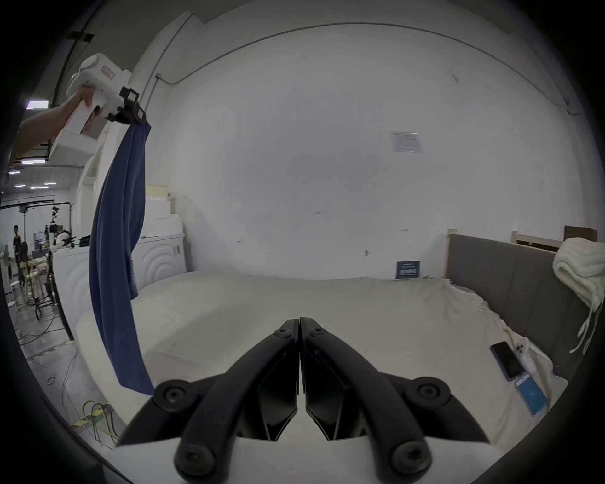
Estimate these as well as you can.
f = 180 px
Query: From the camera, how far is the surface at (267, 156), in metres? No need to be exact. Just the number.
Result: 1.28
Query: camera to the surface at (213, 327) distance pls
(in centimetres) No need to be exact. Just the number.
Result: 59
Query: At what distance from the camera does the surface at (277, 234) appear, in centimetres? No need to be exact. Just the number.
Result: 132
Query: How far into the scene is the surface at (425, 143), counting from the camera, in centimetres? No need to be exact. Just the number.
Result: 97
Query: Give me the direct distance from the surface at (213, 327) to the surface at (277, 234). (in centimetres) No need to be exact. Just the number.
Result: 85
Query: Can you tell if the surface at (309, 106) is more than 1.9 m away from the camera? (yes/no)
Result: no
